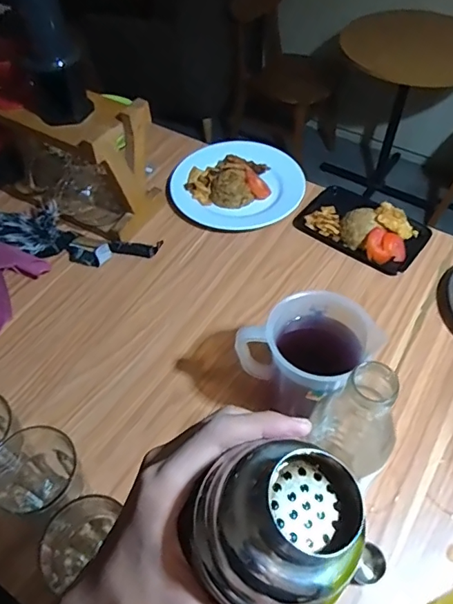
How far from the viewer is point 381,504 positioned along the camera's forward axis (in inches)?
22.56

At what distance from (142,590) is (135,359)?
486mm

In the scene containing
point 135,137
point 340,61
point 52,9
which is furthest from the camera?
point 340,61

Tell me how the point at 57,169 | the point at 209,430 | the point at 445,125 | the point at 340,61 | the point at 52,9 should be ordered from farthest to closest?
the point at 445,125
the point at 340,61
the point at 57,169
the point at 52,9
the point at 209,430

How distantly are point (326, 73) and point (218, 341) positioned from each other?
6.533 feet

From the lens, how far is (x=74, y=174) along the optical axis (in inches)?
32.74

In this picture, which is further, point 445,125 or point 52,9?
point 445,125

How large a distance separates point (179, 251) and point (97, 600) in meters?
0.640

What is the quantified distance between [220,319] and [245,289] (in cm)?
7.3

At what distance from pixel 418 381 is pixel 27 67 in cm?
73.1

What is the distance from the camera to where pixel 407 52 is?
190.1 cm

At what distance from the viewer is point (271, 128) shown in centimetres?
251.4

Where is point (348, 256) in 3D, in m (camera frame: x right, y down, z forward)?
(0.211, -0.078, 0.816)

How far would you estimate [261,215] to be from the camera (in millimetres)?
889

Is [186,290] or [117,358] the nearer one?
[117,358]

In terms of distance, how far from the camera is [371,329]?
533 millimetres

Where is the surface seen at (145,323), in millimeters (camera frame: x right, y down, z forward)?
(-128, 33, 745)

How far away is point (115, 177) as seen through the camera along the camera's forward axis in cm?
76.3

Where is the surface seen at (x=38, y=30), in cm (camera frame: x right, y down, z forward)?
(-25.9, -37.3, 65.1)

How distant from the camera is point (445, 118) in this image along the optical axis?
245.6 centimetres

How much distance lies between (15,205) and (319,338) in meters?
0.658

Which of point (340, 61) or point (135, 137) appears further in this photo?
point (340, 61)

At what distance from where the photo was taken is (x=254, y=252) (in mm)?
835
